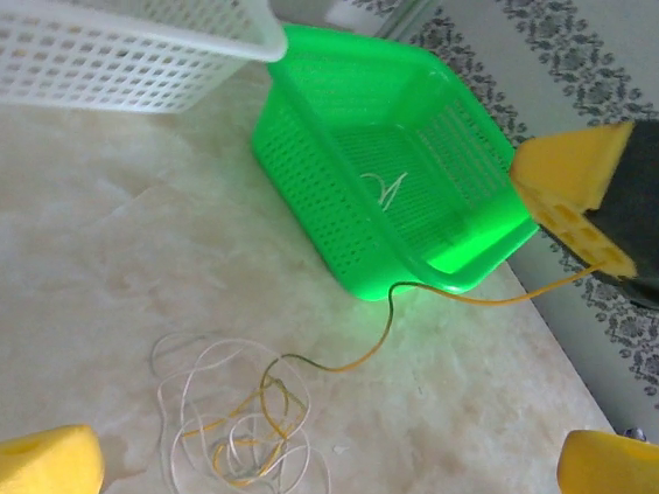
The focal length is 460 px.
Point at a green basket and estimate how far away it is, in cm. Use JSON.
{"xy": [363, 111], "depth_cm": 56.2}
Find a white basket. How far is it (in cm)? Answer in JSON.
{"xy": [127, 55], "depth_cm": 28.0}
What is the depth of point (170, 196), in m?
0.344
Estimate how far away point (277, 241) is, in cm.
39.0
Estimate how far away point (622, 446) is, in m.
0.082
